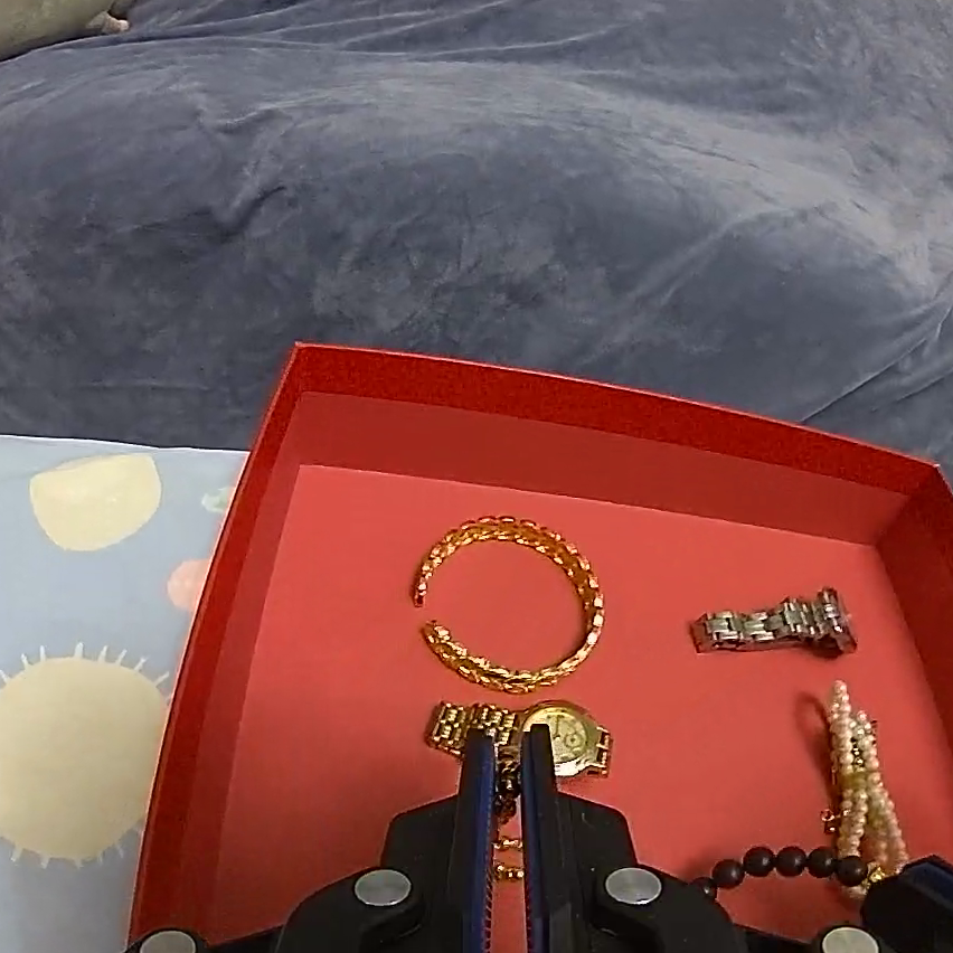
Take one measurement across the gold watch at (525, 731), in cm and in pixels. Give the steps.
Actual span ≈ 4.7 cm
Opposite edges: (433, 711), (609, 750)
Apparent span = √((609 - 433)² + (750 - 711)²) = 180 px
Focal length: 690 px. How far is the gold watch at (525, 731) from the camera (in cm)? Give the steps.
Depth = focal length × actual span / apparent span = 690 × 4.7 / 180 = 18.0 cm
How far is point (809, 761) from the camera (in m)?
0.198
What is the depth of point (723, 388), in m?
0.618
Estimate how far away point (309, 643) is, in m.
0.188
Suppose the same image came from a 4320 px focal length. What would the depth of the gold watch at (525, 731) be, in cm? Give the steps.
Depth = focal length × actual span / apparent span = 4320 × 4.7 / 180 = 112.8 cm
